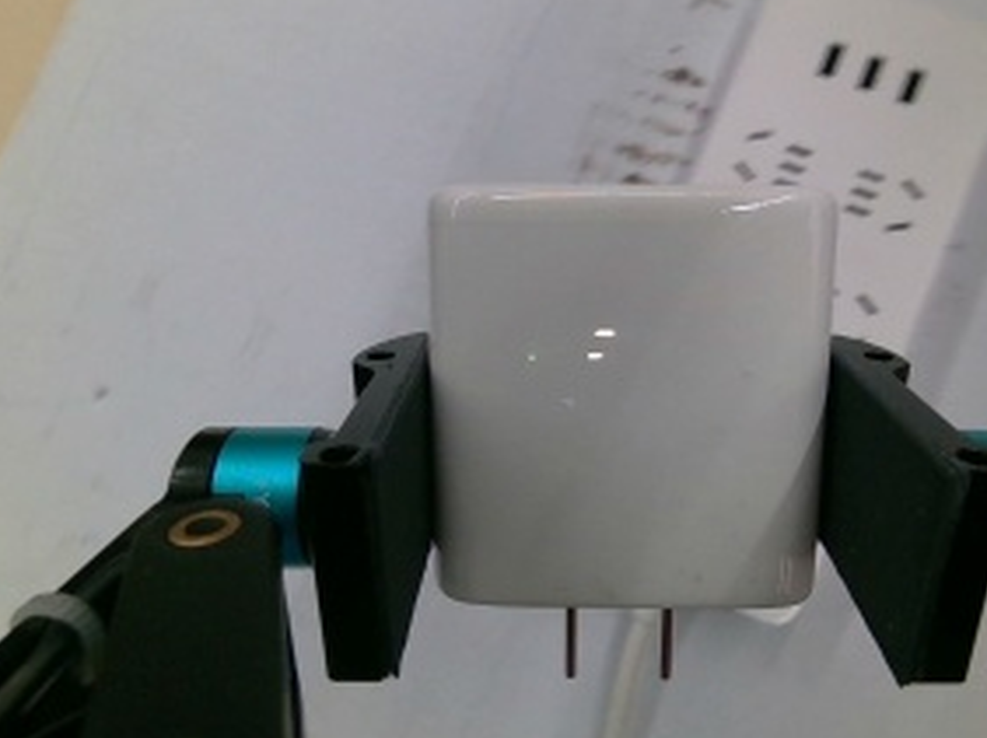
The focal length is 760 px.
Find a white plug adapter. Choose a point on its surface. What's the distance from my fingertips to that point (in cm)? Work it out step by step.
Where the fingertips would meet: at (618, 435), depth ≈ 11.4 cm
White plug adapter: at (631, 299), depth ≈ 9.0 cm
Ahead = object depth - fingertip depth = 9.0 - 11.4 = -2.4 cm
Right of the fingertips ≈ 0.0 cm
Down from the fingertips ≈ -1.8 cm
Total distance = √(ahead² + right² + down²) = √((-2.4)² + 0.0² + (-1.8)²) = 3.0 cm
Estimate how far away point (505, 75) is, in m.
0.303
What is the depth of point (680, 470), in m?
0.093
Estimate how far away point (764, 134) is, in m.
0.258
